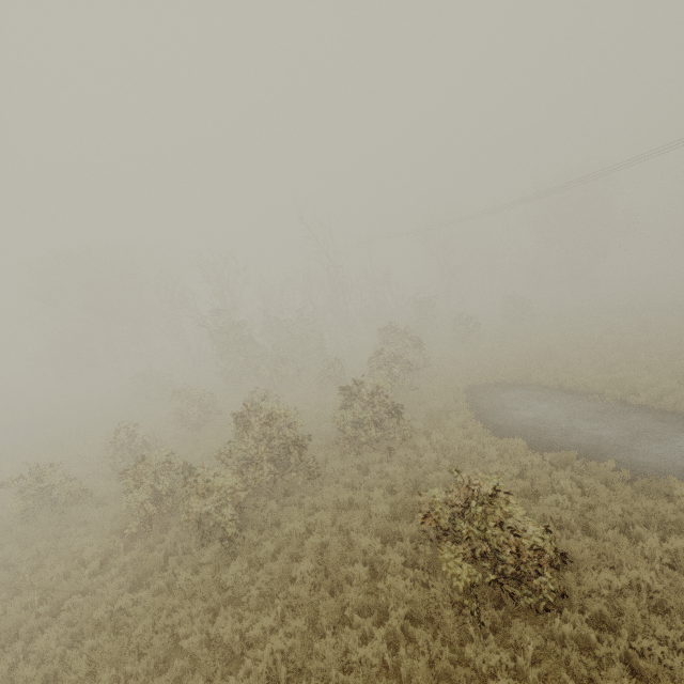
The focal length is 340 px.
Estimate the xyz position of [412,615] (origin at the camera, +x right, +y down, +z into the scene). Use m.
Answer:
(1.34, 5.23, 6.55)

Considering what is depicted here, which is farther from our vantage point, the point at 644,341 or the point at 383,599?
the point at 644,341

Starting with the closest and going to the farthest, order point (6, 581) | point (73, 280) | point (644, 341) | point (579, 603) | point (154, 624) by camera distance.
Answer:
point (579, 603) < point (154, 624) < point (6, 581) < point (644, 341) < point (73, 280)

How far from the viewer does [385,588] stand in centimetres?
664

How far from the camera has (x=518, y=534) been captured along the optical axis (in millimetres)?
5570

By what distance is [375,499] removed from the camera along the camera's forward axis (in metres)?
9.83

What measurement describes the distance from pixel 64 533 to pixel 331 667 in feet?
32.7

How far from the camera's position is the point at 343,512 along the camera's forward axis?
9.60 m

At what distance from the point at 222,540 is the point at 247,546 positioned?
0.77 meters

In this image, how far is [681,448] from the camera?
1044cm

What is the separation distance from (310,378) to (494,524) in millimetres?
20124

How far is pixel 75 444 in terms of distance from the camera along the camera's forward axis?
19.2m

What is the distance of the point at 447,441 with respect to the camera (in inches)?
491

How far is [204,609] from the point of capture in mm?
7184

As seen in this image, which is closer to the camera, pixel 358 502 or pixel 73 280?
pixel 358 502

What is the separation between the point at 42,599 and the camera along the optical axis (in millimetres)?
8500

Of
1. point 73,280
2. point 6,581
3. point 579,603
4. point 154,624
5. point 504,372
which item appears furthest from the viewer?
point 73,280

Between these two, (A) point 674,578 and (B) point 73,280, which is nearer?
(A) point 674,578

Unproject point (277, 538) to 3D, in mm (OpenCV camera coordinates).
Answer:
(-1703, 5165, 9008)

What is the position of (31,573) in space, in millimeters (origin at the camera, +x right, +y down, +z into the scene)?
(-8341, 6216, 9188)

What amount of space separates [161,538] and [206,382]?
21.1 metres
